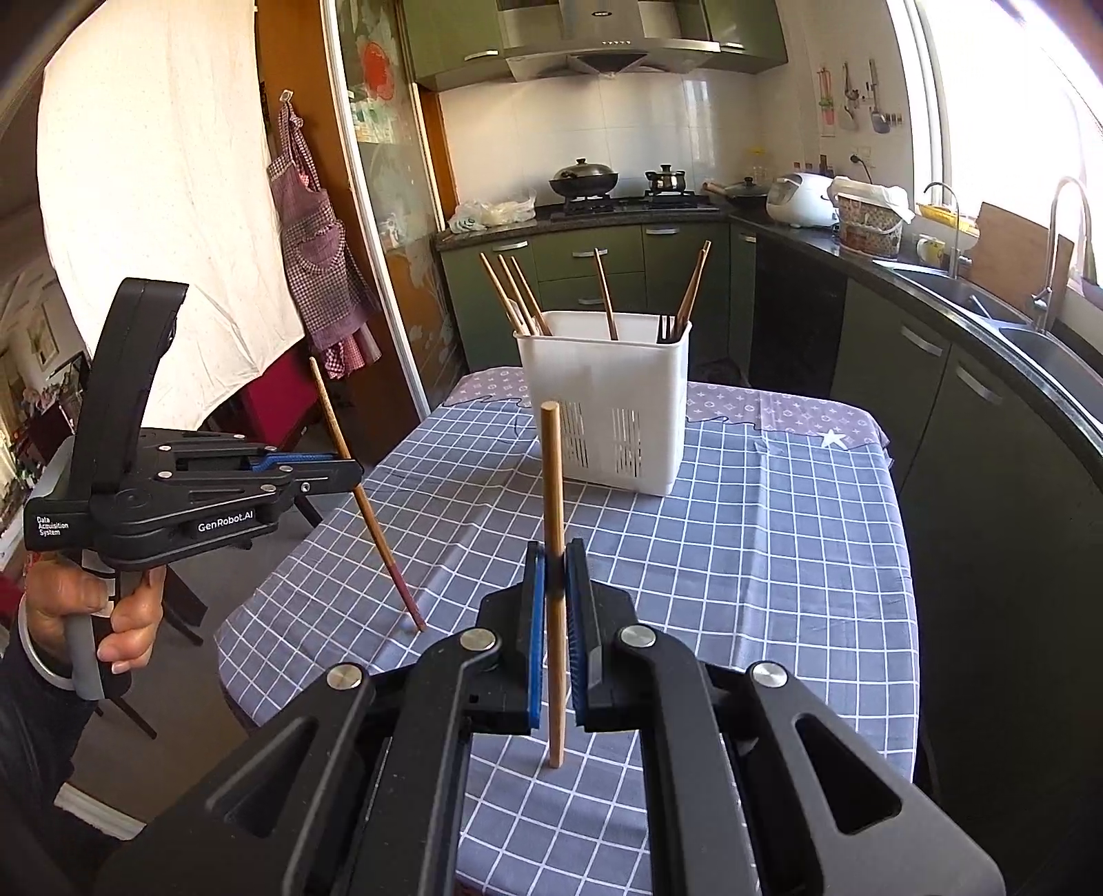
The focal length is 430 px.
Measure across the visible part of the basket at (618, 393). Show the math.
True span ≈ 15.9 cm
Edges: (595, 483), (605, 317)
Apparent span = √((605 - 595)² + (483 - 317)²) = 166 px
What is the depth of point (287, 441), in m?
1.277
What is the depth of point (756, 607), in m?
0.284
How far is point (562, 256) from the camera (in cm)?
168.5
